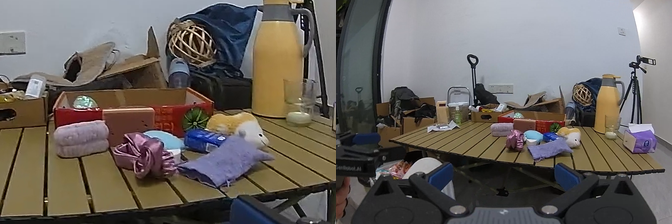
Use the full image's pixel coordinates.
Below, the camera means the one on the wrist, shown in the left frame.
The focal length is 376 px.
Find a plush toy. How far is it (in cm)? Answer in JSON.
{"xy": [242, 127], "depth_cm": 64.1}
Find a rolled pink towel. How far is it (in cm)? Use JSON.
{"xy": [81, 137], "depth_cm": 63.8}
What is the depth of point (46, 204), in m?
0.466
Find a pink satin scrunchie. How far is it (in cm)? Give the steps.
Pixel: (146, 155)
Edges: (133, 172), (161, 141)
Span in the image = √((161 - 133)² + (172 - 141)²) = 42 px
Real span ≈ 6.0 cm
Distance from the camera = focal length · real span / span in the image = 376 · 6.0 / 42 = 53.7 cm
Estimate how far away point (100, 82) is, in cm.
99.8
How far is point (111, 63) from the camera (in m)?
1.393
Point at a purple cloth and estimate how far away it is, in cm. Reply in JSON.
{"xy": [223, 163], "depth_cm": 52.1}
